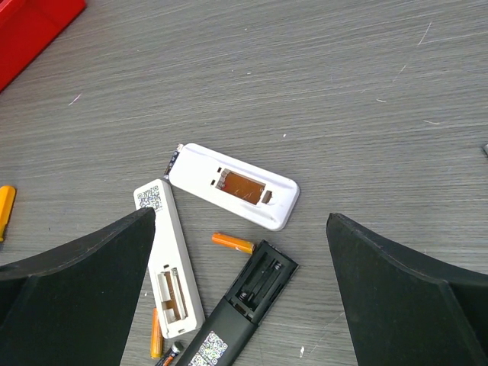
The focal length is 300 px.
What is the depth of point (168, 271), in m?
0.275
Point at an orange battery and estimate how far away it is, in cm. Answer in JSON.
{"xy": [226, 240], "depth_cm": 27.6}
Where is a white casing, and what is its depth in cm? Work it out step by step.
Pixel: (194, 171)
Edge pixels: (223, 208), (242, 162)
Apparent size = √((242 - 223)² + (208 - 162)²) = 50 px
Physical size ≈ 4.7 cm
Distance = focal length · physical size / apparent size = 300 · 4.7 / 50 = 28.2 cm
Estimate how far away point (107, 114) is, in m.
0.387
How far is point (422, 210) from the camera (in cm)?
24.2
